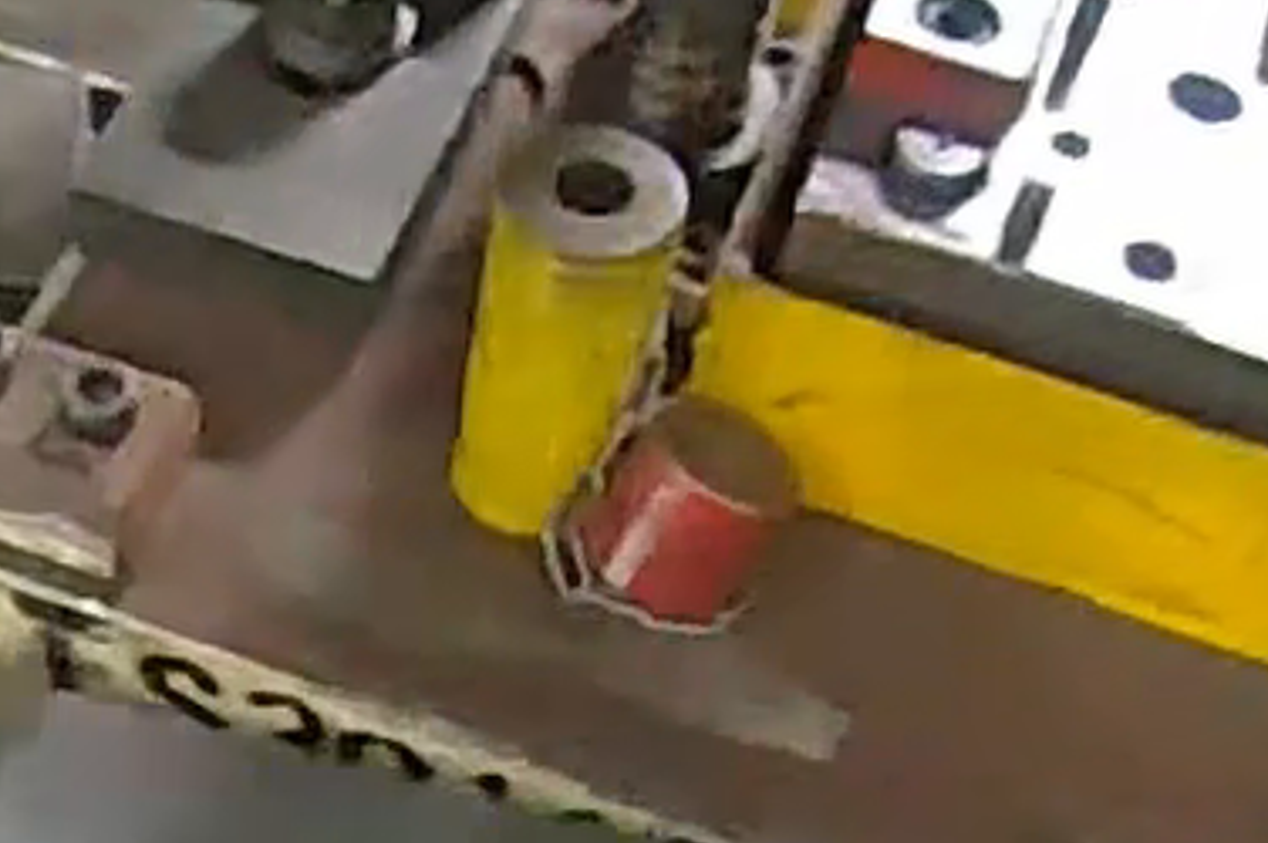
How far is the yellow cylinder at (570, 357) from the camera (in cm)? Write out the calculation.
Edges: (608, 126), (524, 539)
Real span ≈ 9.4 cm
Span in pixels = sqrt((608 - 524)^2 + (539 - 126)^2) = 421 px
Focal length ≈ 2290 px
Depth = focal length * real span / span in pixels = 2290 * 9.4 / 421 = 51.1 cm
